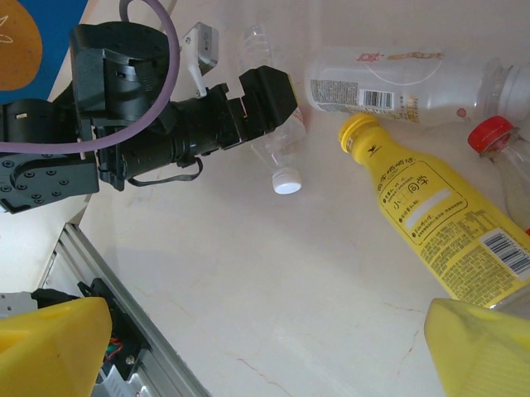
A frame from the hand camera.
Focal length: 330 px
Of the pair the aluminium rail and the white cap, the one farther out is the aluminium rail.
